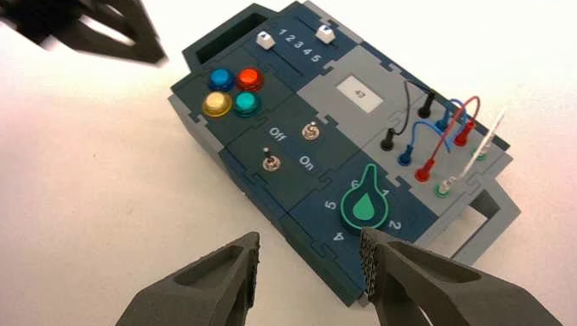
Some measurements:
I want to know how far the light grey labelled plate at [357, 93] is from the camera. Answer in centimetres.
40.3
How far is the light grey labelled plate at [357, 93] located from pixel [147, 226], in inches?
11.6
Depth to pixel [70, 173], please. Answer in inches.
19.0
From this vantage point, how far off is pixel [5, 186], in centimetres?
48.3
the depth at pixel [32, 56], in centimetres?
58.7
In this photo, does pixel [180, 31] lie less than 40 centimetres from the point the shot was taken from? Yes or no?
no
